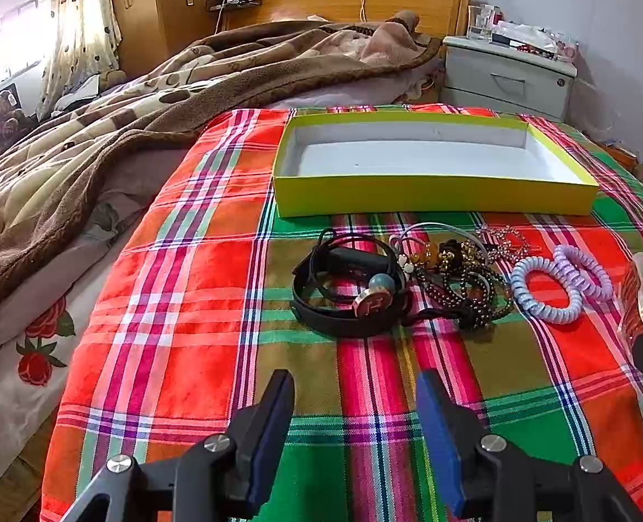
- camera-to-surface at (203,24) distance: 159 cm
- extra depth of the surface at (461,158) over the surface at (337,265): 12 cm
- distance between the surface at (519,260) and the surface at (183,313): 22 cm
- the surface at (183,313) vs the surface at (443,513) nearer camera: the surface at (443,513)
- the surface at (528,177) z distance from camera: 29 cm
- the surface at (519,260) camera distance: 20 cm
